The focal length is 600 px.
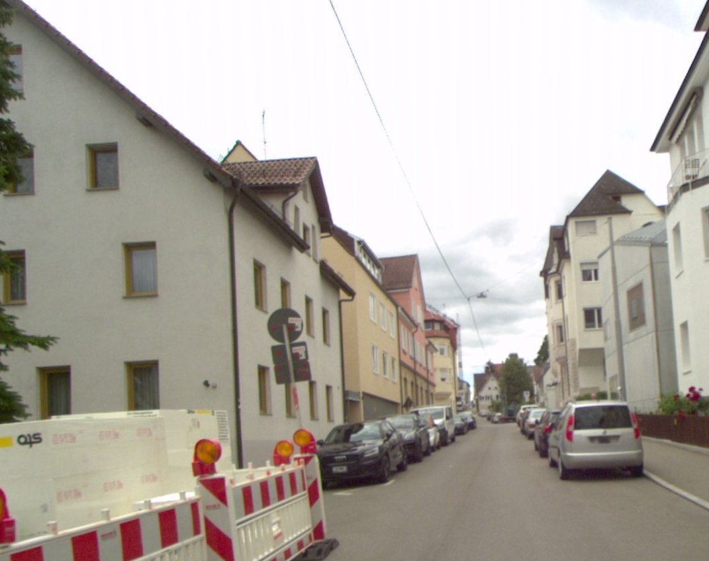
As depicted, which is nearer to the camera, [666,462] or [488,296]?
[666,462]

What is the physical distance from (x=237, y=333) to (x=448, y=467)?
6.59 metres

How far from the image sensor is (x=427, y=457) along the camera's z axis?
831 inches

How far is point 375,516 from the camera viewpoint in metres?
9.72

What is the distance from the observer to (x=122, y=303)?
16.5 m

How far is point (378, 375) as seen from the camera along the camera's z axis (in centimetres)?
3188

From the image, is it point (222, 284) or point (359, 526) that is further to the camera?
point (222, 284)

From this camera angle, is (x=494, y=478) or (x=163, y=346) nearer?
(x=494, y=478)

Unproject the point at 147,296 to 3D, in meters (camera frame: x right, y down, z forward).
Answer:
(-4.74, 0.54, 16.53)

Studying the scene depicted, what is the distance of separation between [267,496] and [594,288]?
1455 inches

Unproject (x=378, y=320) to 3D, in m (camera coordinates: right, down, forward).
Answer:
(1.52, 2.17, 33.36)

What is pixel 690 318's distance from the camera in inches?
657

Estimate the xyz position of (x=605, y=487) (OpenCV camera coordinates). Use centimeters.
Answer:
(476, 383, 1033)

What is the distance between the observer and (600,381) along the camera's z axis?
3874 centimetres

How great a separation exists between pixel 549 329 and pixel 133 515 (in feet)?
168

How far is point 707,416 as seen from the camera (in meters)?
14.6

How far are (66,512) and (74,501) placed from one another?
106mm

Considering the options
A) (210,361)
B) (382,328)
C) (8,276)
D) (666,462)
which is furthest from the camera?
(382,328)

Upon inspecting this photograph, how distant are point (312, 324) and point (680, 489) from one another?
591 inches

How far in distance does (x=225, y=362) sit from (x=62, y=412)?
170 inches

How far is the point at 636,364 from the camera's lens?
26.2 meters

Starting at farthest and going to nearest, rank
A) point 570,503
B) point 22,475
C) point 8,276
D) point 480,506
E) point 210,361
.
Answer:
point 210,361 → point 8,276 → point 480,506 → point 570,503 → point 22,475

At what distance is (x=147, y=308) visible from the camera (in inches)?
640
